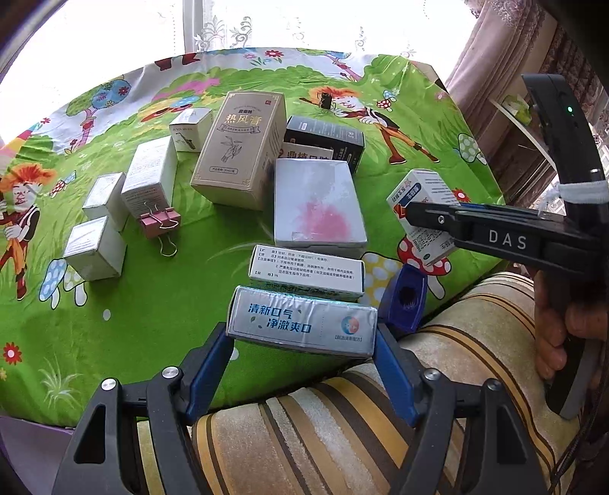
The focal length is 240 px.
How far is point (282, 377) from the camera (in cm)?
14.5
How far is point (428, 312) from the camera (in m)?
0.181
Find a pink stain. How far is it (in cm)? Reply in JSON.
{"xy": [318, 207], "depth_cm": 16.9}
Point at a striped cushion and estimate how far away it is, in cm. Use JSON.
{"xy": [343, 419], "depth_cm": 10.0}
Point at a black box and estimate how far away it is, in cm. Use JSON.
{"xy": [327, 137], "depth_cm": 20.9}
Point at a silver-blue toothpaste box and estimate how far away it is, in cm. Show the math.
Pixel: (301, 324)
Endpoints: (298, 350), (306, 296)
Apparent size = √((306 - 298)² + (350 - 296)²) = 55 px
Real size ≈ 2.5 cm
Depth = focal length × real size / apparent size = 240 × 2.5 / 55 = 10.9 cm
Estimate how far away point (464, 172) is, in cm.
28.3
